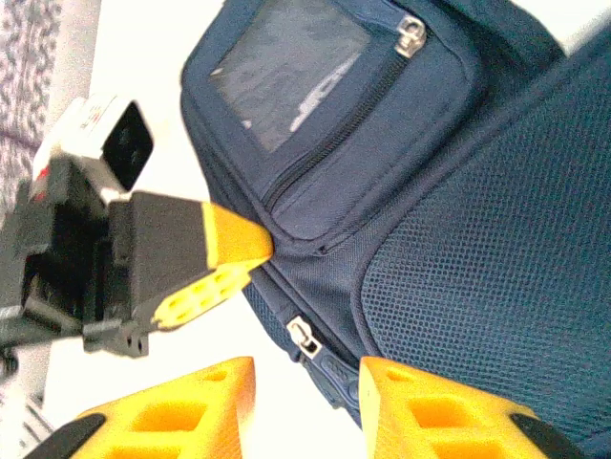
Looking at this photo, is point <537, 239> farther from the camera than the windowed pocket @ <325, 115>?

No

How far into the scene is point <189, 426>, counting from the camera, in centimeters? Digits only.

7.3

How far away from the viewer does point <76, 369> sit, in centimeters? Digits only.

52.9

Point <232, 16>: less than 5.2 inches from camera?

No

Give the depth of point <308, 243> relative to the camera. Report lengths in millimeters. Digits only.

183

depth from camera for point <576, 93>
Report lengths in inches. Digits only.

5.1

